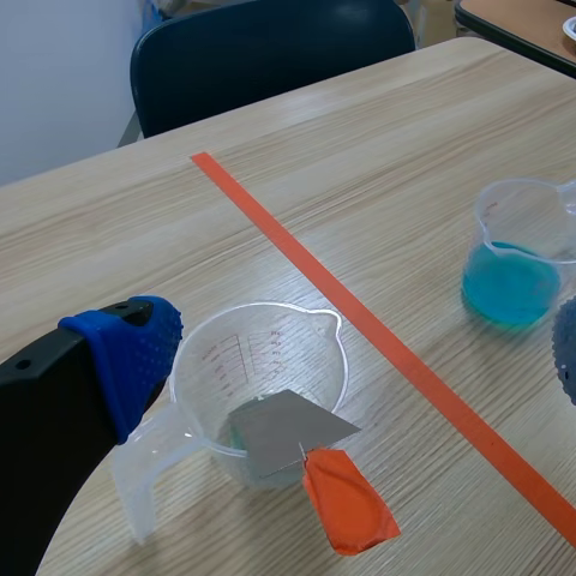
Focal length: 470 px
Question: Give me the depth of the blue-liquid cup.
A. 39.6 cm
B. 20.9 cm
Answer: A

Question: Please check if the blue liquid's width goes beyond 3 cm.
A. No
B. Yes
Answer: B

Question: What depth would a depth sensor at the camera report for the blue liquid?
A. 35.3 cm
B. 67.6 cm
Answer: A

